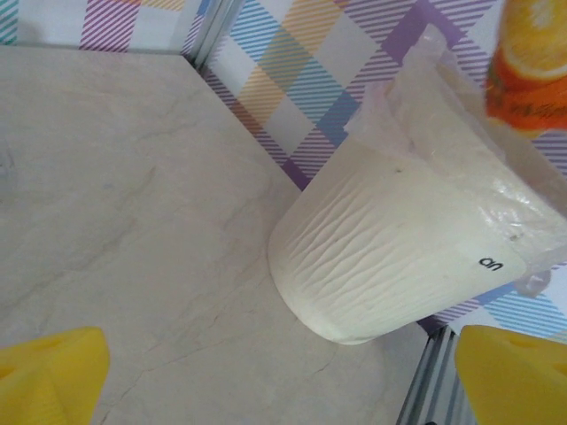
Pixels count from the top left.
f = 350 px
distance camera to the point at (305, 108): 0.667 metres
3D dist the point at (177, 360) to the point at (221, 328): 0.062 metres
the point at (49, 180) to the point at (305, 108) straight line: 0.450 metres
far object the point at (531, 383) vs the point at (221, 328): the point at (221, 328)
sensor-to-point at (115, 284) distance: 0.350 metres
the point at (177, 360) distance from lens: 0.338 metres
